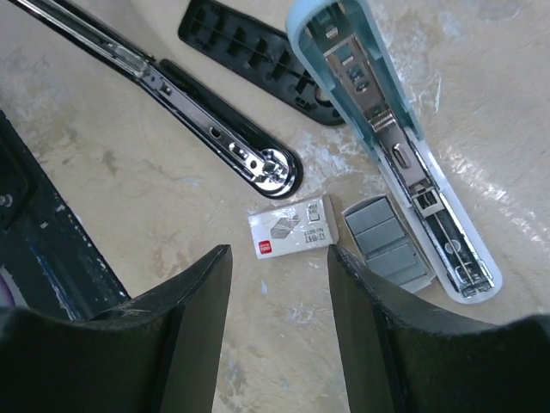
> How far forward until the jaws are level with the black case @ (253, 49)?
About 15.8 centimetres.
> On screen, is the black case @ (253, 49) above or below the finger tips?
Above.
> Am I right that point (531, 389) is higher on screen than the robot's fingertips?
No.
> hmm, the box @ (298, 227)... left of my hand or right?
Right.
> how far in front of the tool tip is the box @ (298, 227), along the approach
About 4.8 centimetres.
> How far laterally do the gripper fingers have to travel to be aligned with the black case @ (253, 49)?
1.9 centimetres to the left.
